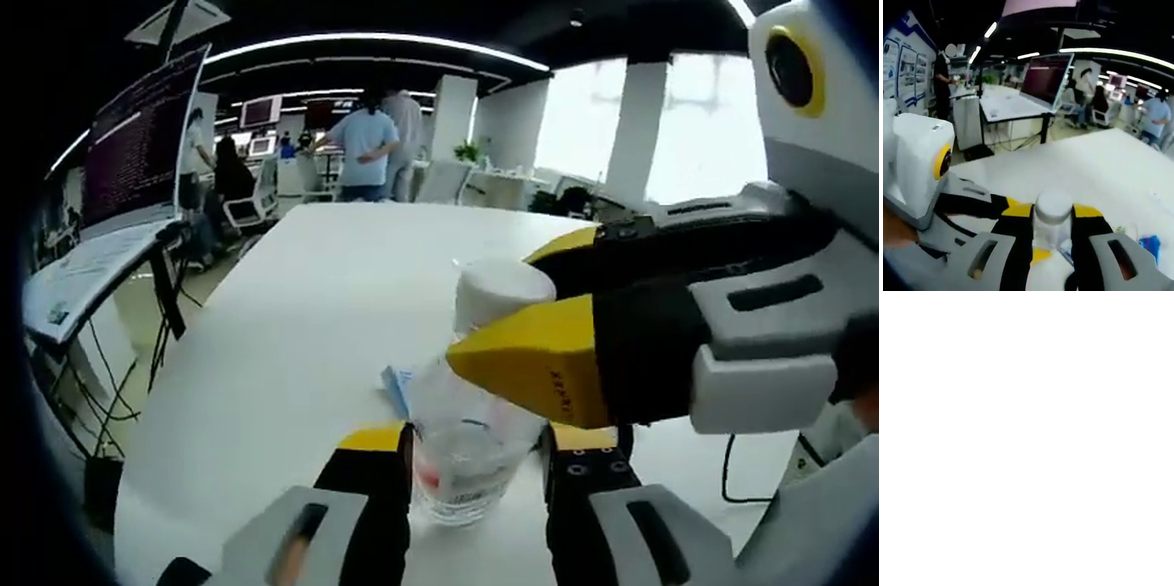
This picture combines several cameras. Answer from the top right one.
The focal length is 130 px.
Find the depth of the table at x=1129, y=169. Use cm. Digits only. 40.7
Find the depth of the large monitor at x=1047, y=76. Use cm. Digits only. 49.3
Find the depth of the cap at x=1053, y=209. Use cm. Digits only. 9.5
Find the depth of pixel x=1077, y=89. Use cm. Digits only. 280.2
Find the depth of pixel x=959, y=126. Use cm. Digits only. 153.5
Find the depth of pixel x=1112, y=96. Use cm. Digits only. 270.0
